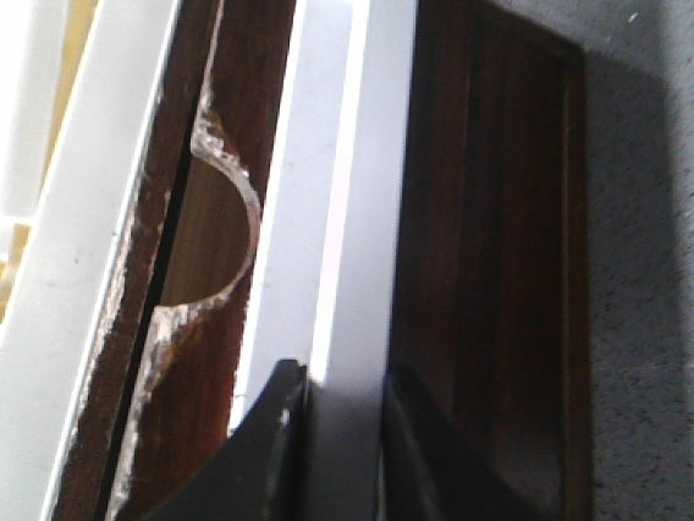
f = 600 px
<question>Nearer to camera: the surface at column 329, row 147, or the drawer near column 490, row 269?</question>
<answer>the surface at column 329, row 147</answer>
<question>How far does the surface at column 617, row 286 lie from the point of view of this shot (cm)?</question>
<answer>27.7 centimeters</answer>
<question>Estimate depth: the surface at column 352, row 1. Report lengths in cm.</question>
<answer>15.9 centimeters</answer>
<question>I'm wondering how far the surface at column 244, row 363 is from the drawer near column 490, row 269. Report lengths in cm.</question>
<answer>15.7 centimeters</answer>
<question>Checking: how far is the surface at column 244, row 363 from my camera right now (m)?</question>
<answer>0.133 meters</answer>
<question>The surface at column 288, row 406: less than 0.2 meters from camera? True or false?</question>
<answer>true</answer>
